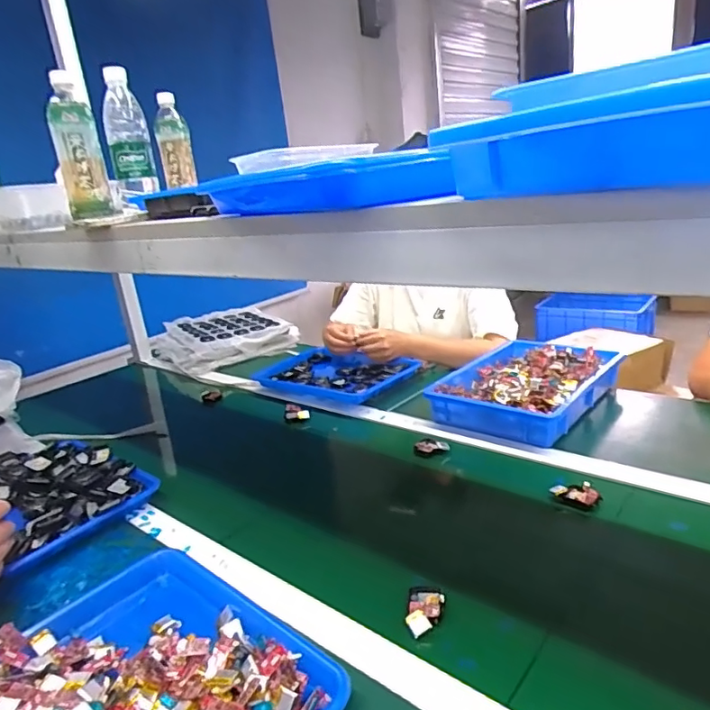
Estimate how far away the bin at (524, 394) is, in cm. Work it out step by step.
Endpoints: (426, 388), (596, 404)
True size ≈ 32.2 cm
Size in the image = √((596 − 426)² + (404 − 388)²) = 171 px
Focal length ≈ 540 px
Distance = focal length × true size ÷ size in the image = 540 × 32.2 ÷ 171 = 101.7 cm
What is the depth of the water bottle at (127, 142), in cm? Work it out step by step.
Endpoints: (112, 65), (140, 194)
True size ≈ 20.7 cm
Size in the image = √((140 − 112)² + (194 − 65)²) = 132 px
Distance = focal length × true size ÷ size in the image = 540 × 20.7 ÷ 132 = 84.7 cm
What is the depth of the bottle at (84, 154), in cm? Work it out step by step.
Endpoints: (57, 69), (95, 218)
True size ≈ 23.1 cm
Size in the image = √((95 − 57)² + (218 − 69)²) = 154 px
Distance = focal length × true size ÷ size in the image = 540 × 23.1 ÷ 154 = 81.0 cm
